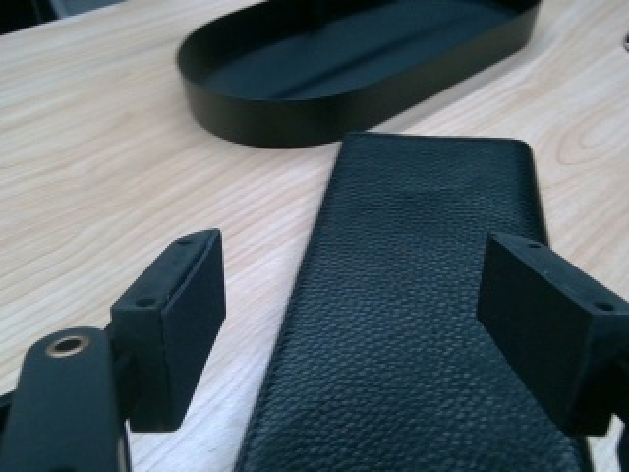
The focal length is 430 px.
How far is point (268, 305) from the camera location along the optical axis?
0.574 ft

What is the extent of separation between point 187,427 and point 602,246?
0.185m

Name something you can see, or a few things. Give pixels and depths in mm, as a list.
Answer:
- wallet [417, 315]: 150 mm

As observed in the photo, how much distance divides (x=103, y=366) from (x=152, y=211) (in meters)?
0.169

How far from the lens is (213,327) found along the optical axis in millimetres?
94

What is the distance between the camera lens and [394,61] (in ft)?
1.053

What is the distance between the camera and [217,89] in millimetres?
303

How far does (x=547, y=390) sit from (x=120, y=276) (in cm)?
17.1

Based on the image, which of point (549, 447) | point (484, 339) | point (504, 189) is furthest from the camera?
point (504, 189)

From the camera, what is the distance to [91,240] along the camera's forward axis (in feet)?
0.673

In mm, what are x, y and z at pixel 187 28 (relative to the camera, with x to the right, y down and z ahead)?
(-117, -192, 391)

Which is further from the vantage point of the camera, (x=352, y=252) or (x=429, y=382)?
(x=352, y=252)

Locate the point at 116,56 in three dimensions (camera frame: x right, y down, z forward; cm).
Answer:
(-16.7, -15.2, 35.6)

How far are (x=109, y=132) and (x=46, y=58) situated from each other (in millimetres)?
159

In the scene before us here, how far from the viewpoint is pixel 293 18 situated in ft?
1.143

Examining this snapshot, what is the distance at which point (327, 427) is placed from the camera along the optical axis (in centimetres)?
12.5

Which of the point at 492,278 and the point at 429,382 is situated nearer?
the point at 492,278

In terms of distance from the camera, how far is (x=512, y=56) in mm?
322
